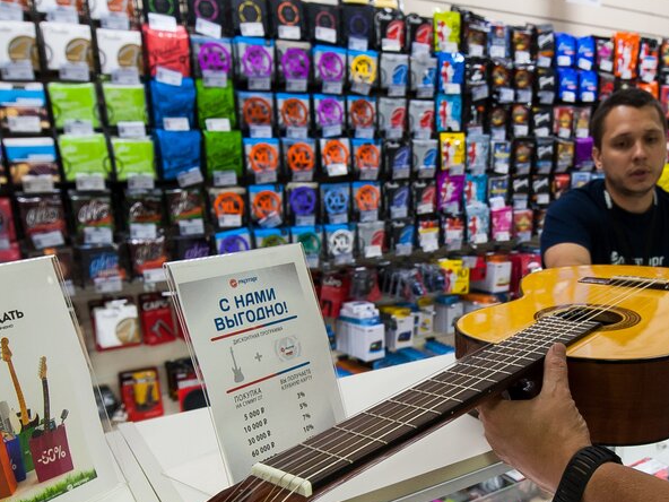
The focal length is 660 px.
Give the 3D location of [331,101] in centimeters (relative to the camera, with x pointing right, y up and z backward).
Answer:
(1, 63, -302)

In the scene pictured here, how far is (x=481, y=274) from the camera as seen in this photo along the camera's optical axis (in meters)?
3.64

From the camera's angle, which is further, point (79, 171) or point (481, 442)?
point (79, 171)

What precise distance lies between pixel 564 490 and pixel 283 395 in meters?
0.42

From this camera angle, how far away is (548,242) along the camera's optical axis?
250 centimetres

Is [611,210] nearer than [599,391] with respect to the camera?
No

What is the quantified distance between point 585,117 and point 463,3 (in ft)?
3.02

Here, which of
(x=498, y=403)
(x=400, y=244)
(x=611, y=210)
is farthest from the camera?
(x=400, y=244)

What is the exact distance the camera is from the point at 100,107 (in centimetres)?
276

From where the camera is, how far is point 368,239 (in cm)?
319

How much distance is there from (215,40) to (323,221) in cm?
82

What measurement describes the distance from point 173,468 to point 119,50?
6.80 ft

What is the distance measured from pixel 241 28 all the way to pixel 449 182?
1.18m

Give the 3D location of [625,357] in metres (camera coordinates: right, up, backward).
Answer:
(0.42, -0.15, -0.89)

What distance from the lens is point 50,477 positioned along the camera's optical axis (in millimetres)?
852

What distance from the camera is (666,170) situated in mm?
4009

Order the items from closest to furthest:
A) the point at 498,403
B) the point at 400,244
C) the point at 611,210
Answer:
the point at 498,403 → the point at 611,210 → the point at 400,244

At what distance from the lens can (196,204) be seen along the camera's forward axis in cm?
286

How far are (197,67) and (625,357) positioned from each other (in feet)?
7.54

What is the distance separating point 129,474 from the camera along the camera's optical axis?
0.97m

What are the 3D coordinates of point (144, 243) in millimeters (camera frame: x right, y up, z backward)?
(-717, 10, -2800)

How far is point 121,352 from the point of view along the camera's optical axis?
117 inches

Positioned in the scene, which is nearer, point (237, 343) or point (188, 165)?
point (237, 343)
